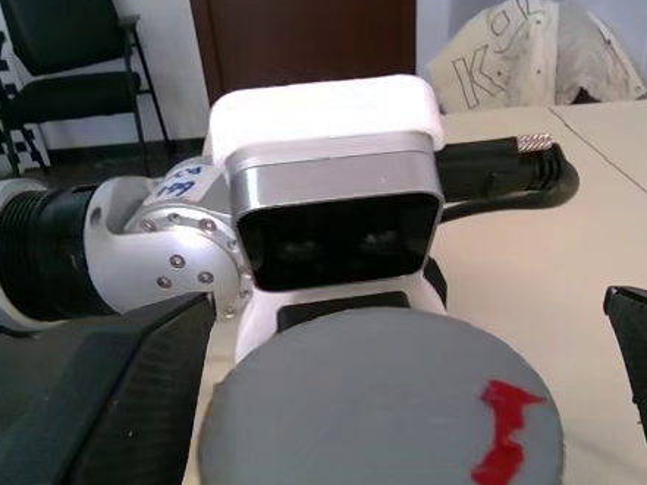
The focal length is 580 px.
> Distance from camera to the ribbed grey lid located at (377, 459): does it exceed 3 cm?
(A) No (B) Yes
B
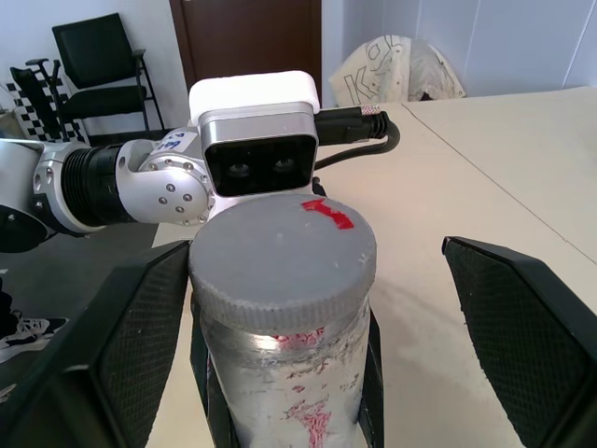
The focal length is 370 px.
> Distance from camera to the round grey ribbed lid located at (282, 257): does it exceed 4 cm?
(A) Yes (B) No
A
